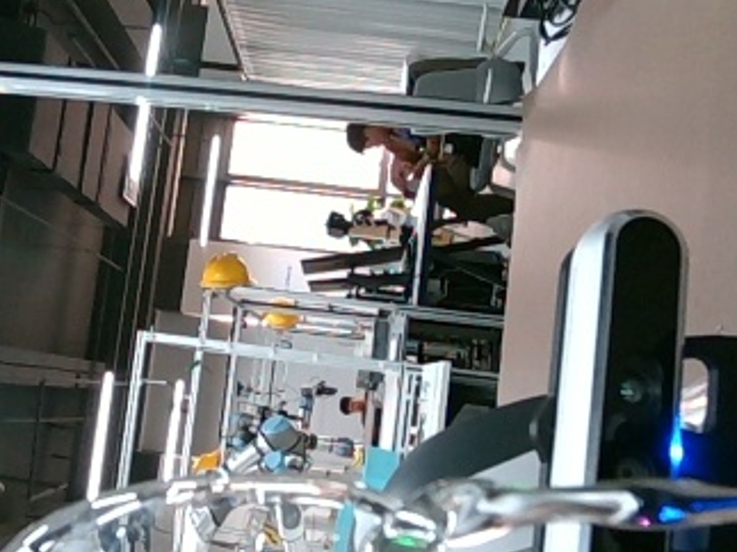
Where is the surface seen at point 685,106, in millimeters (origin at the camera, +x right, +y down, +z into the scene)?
(232, -125, 666)

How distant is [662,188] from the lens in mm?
695

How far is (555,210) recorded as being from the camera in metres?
1.065

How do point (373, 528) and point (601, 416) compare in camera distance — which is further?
point (601, 416)

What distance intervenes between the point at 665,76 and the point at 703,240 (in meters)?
0.185

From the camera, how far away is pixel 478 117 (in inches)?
54.69

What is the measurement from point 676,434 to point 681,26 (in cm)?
59.5

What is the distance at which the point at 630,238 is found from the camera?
183 millimetres

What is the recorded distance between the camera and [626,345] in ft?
0.591

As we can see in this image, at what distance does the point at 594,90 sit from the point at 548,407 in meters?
0.799

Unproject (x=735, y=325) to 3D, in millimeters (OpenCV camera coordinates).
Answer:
(216, 29, 534)

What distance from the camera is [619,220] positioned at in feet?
0.608

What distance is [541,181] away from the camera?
1164 millimetres

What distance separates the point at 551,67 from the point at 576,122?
0.203 m

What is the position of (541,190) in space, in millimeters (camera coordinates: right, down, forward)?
(222, -110, 1158)

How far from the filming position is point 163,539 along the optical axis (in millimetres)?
132

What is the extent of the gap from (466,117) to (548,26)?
8.45 inches

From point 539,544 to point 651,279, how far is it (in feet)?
0.191

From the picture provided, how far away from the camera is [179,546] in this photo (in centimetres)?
13.3
